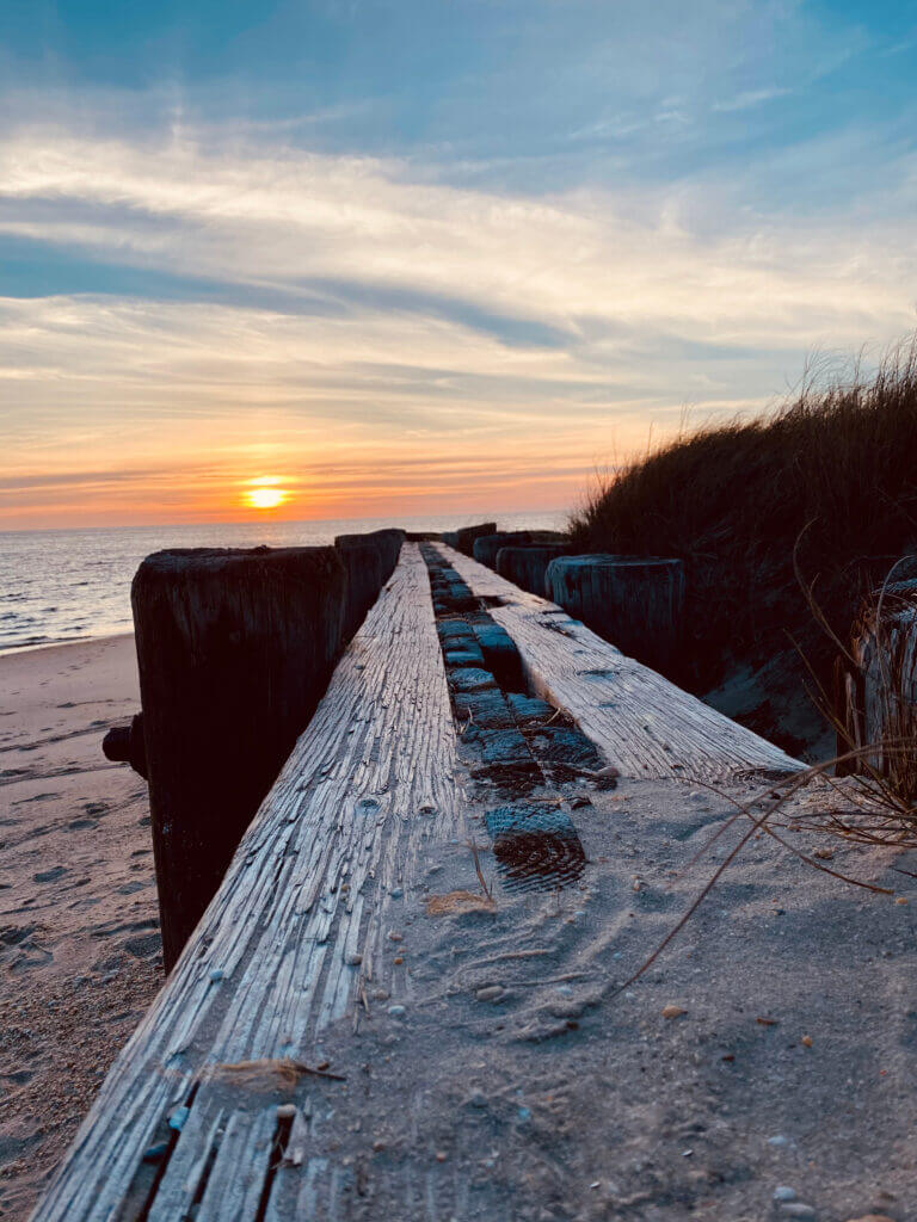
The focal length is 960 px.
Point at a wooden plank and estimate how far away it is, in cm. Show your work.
Pixel: (620, 695)
Endpoints: (441, 551), (793, 771)
Span in pixels = √((793 − 441)² + (771 − 551)²) = 415 px
Physical span ≈ 80.0 cm
Depth = focal length × physical span ÷ span in pixels = 960 × 80.0 ÷ 415 = 185.1 cm
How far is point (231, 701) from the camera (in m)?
1.776
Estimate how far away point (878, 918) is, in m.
1.108
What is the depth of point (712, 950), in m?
1.070
